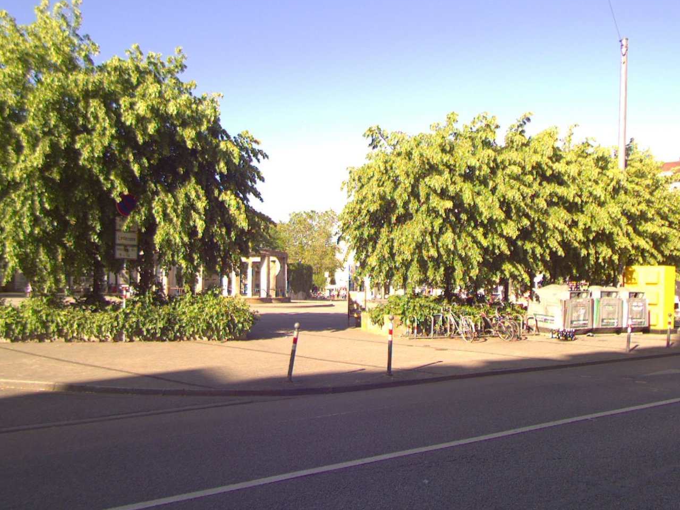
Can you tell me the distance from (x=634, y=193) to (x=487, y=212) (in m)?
8.60

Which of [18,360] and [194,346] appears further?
[194,346]

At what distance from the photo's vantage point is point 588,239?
19314 millimetres

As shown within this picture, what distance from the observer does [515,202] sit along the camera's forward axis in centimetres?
1728

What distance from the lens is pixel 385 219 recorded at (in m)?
18.8

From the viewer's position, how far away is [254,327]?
16450 millimetres

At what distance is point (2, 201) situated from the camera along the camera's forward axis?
11532 millimetres

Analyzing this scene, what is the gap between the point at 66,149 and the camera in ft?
41.6

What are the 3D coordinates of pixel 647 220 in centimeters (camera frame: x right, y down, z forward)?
(1167, -125, 2046)

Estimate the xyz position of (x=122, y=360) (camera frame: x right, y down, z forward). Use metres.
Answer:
(-4.20, 1.95, 9.85)

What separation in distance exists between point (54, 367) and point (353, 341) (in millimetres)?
7153

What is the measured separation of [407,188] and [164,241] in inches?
289

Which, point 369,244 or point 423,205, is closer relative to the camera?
point 423,205

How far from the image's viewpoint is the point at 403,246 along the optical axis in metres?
15.2

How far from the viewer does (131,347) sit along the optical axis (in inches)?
449

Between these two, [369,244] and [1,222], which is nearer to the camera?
[1,222]

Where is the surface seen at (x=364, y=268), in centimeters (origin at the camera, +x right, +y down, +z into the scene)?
(82, 44, 1765)

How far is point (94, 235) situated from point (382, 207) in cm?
972

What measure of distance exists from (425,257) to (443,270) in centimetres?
110

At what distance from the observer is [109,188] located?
40.7 feet

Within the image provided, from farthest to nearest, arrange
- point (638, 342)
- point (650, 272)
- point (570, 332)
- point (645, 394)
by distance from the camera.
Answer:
point (650, 272), point (570, 332), point (638, 342), point (645, 394)

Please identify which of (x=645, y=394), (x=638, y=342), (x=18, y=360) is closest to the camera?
(x=645, y=394)

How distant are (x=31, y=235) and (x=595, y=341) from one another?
601 inches
